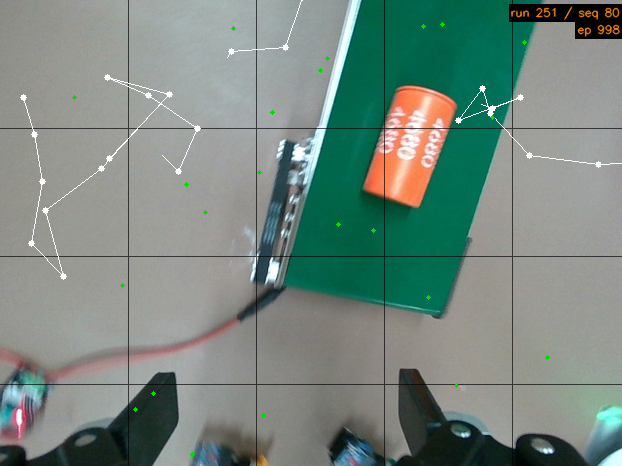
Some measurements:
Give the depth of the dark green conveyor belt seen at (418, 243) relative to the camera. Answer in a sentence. In camera coordinates, the dark green conveyor belt seen at (418, 243) has a depth of 327 mm.
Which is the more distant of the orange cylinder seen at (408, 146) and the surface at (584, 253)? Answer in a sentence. Seen from the camera, of the orange cylinder seen at (408, 146) and the surface at (584, 253) the further one is the surface at (584, 253).
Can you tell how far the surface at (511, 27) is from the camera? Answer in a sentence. The surface at (511, 27) is at a depth of 301 mm.
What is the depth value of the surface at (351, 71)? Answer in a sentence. From the look of it, the surface at (351, 71) is 291 mm from the camera.
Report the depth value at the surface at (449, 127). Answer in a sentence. From the lens, the surface at (449, 127) is about 311 mm away.
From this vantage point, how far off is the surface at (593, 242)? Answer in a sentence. The scene depth at the surface at (593, 242) is 437 mm.
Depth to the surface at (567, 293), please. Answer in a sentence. The z-distance from the camera to the surface at (567, 293) is 444 mm.
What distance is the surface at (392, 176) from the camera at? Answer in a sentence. The surface at (392, 176) appears at a camera distance of 286 mm.
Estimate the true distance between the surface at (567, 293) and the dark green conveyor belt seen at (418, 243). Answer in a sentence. The estimated distance from the dark green conveyor belt seen at (418, 243) to the surface at (567, 293) is 249 mm.
